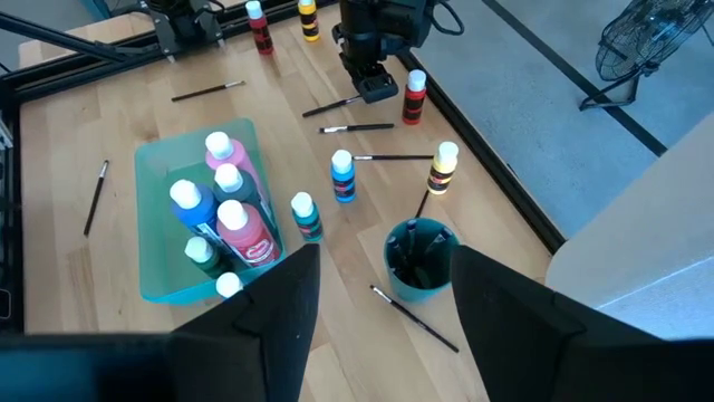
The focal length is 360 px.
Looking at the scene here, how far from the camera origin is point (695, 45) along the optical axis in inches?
74.77

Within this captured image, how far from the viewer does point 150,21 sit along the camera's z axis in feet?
2.60

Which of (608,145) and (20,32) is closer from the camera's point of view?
(20,32)

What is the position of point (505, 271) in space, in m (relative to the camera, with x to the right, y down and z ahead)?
(0.036, 0.017, 0.086)

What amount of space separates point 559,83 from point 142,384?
7.033 feet

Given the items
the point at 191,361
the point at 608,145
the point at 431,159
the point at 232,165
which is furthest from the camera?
the point at 608,145

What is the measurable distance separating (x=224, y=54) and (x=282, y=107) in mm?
204

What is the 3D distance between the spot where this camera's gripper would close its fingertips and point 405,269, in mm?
371

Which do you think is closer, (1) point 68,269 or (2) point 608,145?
(1) point 68,269

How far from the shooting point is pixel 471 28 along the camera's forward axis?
2026 mm

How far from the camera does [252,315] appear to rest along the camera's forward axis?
0.210ft

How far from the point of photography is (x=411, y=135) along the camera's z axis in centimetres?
63.2

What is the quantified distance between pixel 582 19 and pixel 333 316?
7.690ft

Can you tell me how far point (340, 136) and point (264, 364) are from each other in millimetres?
592

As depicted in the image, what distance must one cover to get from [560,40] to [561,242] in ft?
6.22

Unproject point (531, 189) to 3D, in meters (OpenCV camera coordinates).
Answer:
(0.747, -0.038, 1.525)

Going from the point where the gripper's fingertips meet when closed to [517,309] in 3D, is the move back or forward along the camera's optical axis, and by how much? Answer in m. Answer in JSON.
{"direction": "back", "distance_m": 0.038}

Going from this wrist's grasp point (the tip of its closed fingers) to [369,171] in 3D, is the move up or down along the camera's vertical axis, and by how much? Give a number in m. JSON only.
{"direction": "up", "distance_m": 0.063}

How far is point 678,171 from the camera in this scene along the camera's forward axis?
19.2cm

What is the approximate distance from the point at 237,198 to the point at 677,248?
386mm

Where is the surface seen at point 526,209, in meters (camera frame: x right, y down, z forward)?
(0.259, 0.017, 0.546)

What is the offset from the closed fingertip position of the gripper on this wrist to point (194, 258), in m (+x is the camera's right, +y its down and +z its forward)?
(-0.204, 0.054, 0.328)

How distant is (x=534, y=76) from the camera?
1833mm

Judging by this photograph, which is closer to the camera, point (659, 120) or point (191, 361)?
point (191, 361)

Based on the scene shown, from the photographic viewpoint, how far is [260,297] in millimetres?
71

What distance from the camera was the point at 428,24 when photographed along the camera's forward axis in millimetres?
500

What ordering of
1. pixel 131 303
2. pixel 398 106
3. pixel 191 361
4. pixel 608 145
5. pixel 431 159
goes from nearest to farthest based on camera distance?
pixel 191 361
pixel 131 303
pixel 431 159
pixel 398 106
pixel 608 145
